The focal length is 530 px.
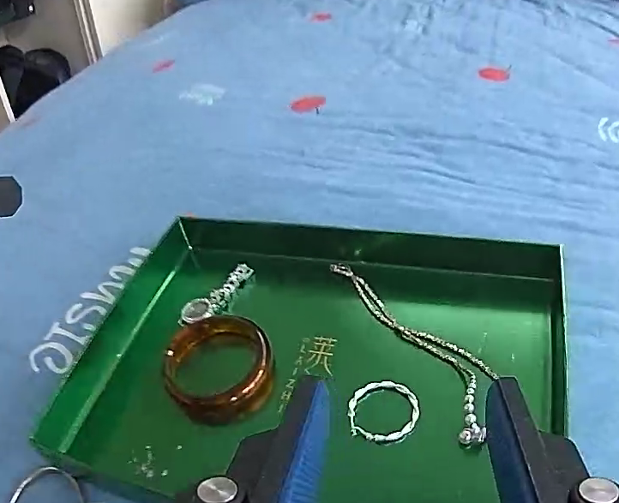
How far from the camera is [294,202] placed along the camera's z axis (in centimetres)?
47.7

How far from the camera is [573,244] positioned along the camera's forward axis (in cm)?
37.9

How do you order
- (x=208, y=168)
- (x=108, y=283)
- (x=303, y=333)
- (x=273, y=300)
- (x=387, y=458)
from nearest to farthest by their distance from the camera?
(x=387, y=458), (x=303, y=333), (x=273, y=300), (x=108, y=283), (x=208, y=168)

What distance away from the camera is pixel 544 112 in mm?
558

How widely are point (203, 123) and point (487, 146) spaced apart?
0.35 metres

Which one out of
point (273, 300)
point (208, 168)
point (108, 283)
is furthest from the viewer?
point (208, 168)

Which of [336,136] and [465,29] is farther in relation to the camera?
[465,29]

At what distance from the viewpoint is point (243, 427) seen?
0.30m

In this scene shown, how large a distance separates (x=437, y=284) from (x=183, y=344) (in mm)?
180

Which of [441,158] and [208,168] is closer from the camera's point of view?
[441,158]

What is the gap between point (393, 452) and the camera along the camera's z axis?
27.3 centimetres

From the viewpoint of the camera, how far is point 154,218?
1.636 feet

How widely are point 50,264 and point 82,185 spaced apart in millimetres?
144

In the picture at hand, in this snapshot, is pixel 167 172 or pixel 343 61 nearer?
pixel 167 172

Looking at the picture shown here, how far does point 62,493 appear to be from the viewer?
29.0 centimetres

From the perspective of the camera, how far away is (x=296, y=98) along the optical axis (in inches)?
26.03

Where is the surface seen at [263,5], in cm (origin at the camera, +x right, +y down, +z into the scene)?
(-12.4, -56.4, 113.0)

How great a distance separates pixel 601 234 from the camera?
383mm

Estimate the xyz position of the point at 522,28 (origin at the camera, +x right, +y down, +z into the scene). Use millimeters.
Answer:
(356, -392, 805)

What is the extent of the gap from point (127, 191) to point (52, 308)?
172 millimetres

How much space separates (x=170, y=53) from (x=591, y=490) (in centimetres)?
101.9

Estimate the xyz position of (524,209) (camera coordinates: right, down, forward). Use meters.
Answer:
(0.183, -0.037, 0.425)

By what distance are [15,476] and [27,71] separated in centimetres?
147.7
